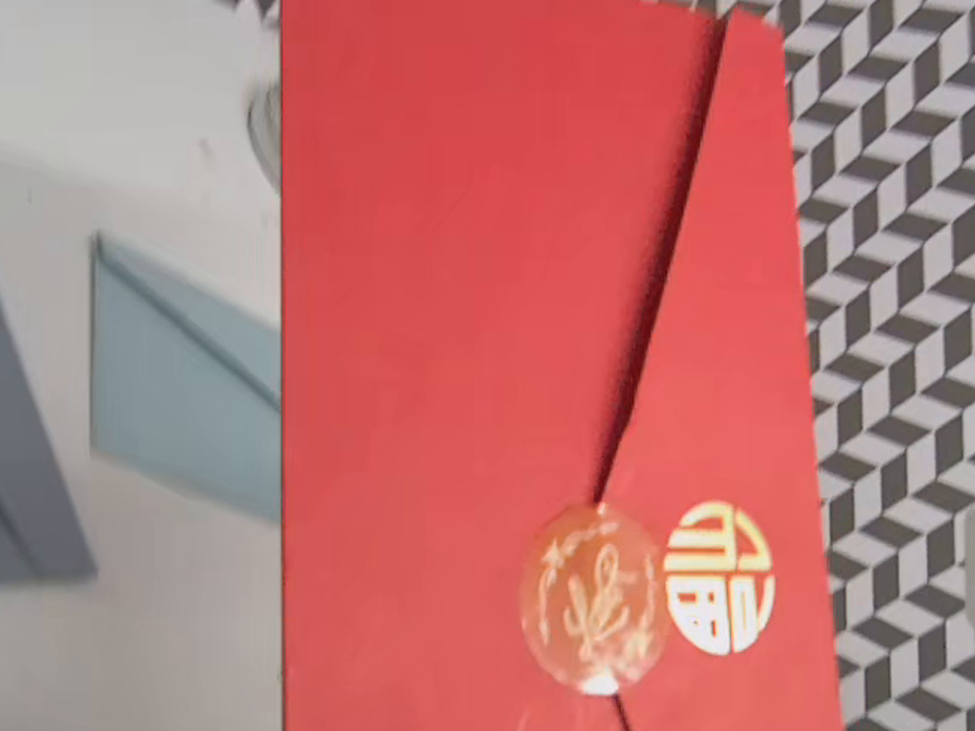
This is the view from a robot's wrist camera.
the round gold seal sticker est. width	1 inch
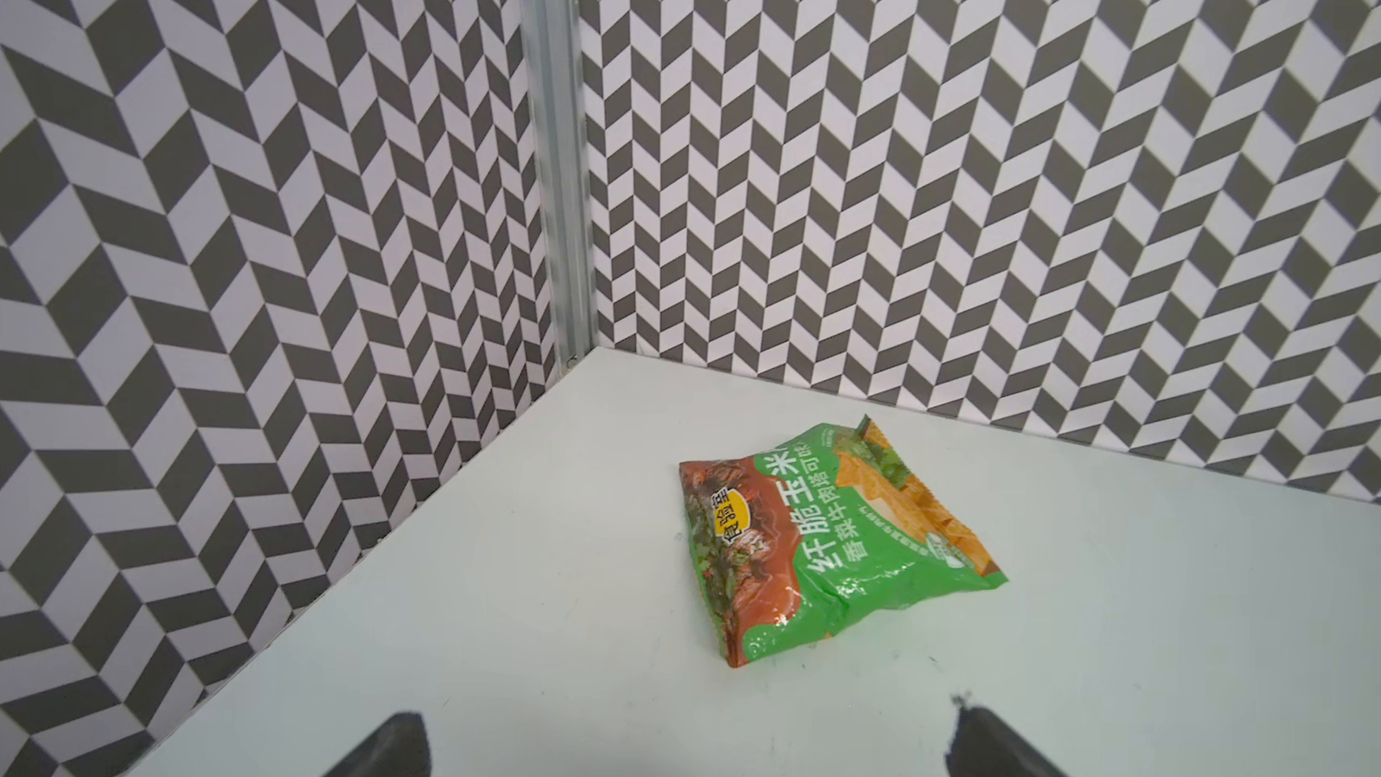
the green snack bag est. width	5 inches
